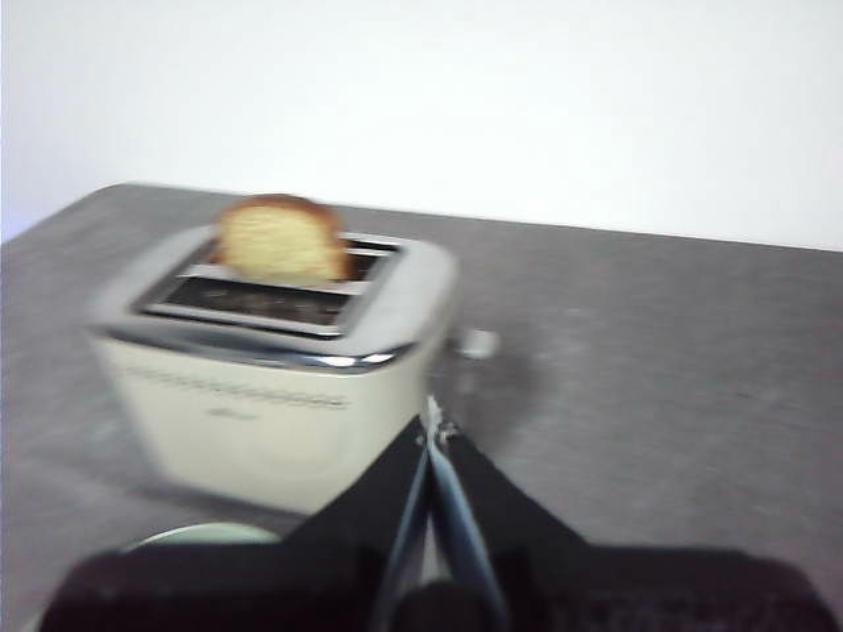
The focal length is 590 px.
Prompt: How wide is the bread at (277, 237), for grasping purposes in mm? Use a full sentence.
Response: The real width of the bread at (277, 237) is roughly 61 mm.

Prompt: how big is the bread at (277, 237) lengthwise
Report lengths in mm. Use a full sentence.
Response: Based on the photo, the length of the bread at (277, 237) is estimated at 89 mm.

